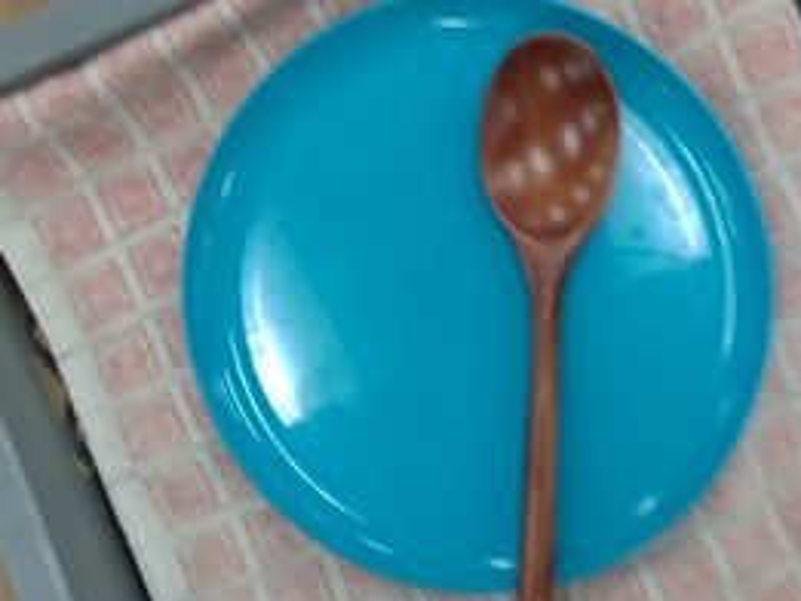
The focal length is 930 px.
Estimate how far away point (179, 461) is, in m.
0.294
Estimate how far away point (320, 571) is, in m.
0.289
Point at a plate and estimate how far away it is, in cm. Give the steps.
Location: (357, 298)
Edges: (185, 295), (771, 295)
Apparent size = 771 - 185 = 586 px
Real size: about 17.7 cm
Distance from the camera = focal length * real size / apparent size = 930 * 17.7 / 586 = 28.1 cm
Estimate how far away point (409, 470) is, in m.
0.285
